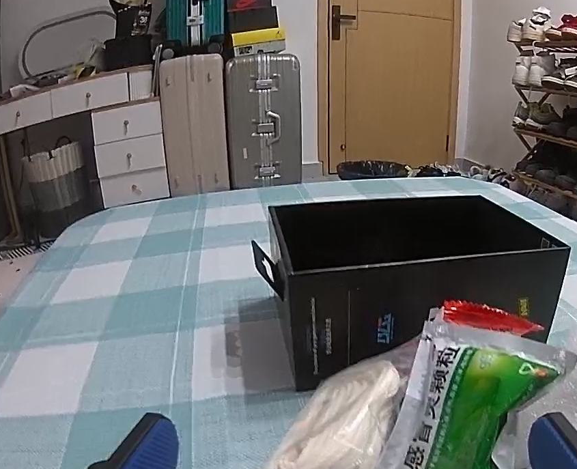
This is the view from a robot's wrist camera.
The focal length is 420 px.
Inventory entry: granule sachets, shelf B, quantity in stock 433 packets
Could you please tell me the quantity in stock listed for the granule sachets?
433 packets
what is distance of the glossy foil sachet at (466,442) to the camera
(in feet)
I'd say 0.4 feet.
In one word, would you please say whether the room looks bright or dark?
Bright
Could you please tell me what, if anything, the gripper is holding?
Nothing that can be clearly seen
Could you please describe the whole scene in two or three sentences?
An open black box sits on a table covered with a light blue and white checked cloth, with a green and white packet, a red packet and a pale bundle in front of it. Behind the table are two upright suitcases, a white-fronted set of drawers, a wooden door and a rack of shoes.
